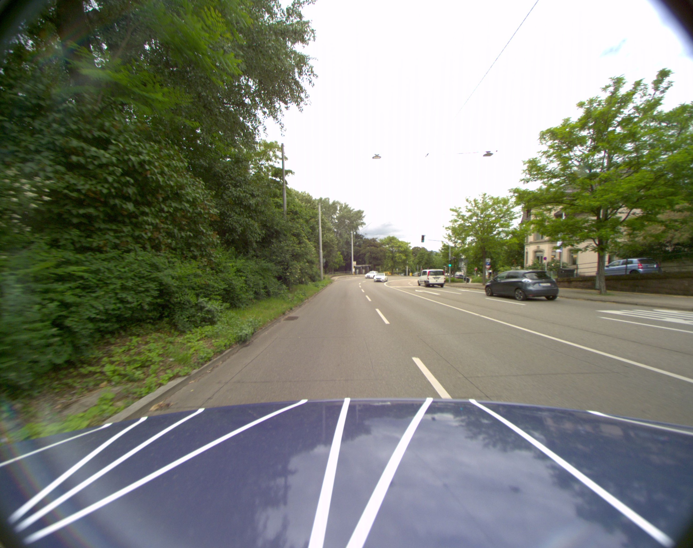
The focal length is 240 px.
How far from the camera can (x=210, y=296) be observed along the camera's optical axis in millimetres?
6195

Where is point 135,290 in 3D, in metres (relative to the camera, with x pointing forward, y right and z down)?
(4.11, -3.59, 0.24)

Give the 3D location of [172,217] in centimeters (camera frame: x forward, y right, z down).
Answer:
(516, -373, -124)

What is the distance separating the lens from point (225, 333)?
5.86m

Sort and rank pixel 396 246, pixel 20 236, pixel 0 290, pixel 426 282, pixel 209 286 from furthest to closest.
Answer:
pixel 396 246 → pixel 426 282 → pixel 209 286 → pixel 20 236 → pixel 0 290

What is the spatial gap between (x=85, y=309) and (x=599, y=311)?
14141 millimetres

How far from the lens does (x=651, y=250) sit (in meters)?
19.5

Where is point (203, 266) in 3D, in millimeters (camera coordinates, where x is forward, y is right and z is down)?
(5715, -3403, -238)

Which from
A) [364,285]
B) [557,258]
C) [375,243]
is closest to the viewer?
[364,285]

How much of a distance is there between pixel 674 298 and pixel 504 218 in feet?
44.9

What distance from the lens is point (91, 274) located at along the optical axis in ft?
12.1

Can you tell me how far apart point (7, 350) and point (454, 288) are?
26108 millimetres

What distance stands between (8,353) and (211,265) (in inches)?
169

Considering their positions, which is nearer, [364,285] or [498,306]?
[498,306]

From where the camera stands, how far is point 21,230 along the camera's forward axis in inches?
143

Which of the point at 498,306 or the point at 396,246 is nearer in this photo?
the point at 498,306

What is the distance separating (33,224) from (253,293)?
18.4 feet

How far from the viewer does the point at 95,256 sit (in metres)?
3.97

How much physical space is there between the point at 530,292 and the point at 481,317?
4517mm

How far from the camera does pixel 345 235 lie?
7074cm

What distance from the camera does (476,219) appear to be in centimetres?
2334

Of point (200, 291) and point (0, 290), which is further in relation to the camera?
point (200, 291)

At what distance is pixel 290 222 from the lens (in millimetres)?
12321
